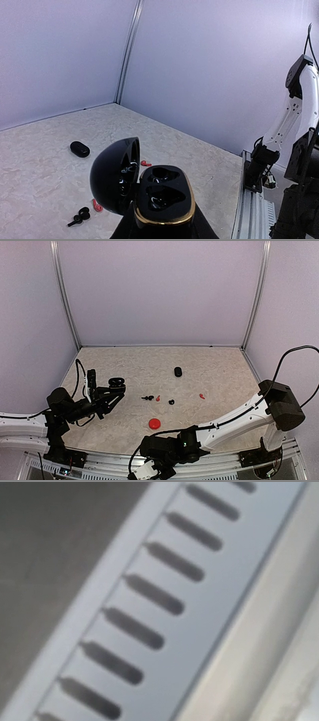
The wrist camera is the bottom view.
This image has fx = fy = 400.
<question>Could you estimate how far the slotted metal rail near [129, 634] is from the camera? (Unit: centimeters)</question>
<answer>10.7 centimeters.</answer>
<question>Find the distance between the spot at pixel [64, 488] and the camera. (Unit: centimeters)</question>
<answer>11.2 centimeters.</answer>
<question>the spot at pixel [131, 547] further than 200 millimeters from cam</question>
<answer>No.</answer>
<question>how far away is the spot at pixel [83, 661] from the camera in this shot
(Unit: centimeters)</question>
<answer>10.4 centimeters.</answer>
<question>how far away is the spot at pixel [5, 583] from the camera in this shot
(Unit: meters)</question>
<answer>0.105 meters.</answer>
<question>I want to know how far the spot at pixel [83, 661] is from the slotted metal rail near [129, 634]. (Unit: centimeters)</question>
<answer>1.4 centimeters.</answer>
